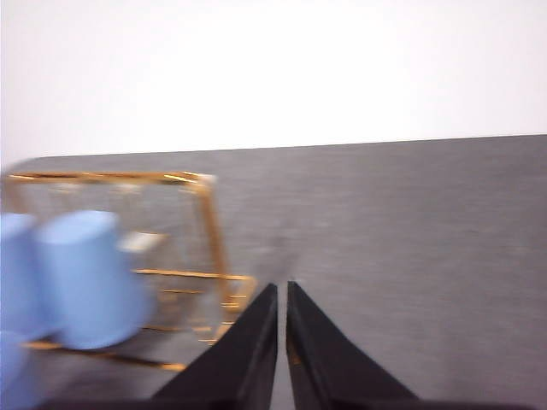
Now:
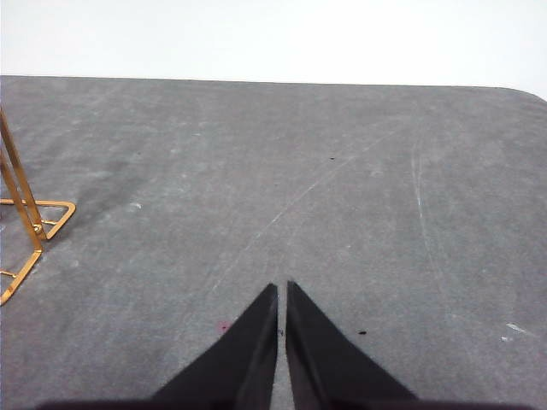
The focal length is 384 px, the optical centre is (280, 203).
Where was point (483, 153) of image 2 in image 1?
out of view
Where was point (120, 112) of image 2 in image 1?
[275, 184]
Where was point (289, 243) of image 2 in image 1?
[430, 328]
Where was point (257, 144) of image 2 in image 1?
[395, 216]
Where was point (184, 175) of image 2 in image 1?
[332, 250]
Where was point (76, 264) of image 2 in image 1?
hidden
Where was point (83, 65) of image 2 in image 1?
[243, 139]
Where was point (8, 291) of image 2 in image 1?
hidden
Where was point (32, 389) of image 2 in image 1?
out of view
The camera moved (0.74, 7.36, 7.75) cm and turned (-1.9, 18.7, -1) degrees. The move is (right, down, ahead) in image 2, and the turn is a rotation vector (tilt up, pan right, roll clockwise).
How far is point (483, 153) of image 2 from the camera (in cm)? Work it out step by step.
Match in image 1: out of view, so can't triangulate
Depth ≈ 46.9 cm
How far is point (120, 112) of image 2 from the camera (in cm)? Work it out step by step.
Match in image 1: (275, 184)
Lens distortion: small
Without the rotation = (275, 184) rotated by (1.9, -18.7, 1) degrees = (145, 168)
Disparity in y = 168 - 112 = 56 px
Pixels from centre = 168 - 203 = -35 px
Depth = (focal length · move down - pixels from centre · move ahead) / disparity = (384 · 7.36 - (-35) · 7.75) / 56 = (2826.24 - (-271.25)) / 56 = 3097.49 / 56 = 55.3 cm
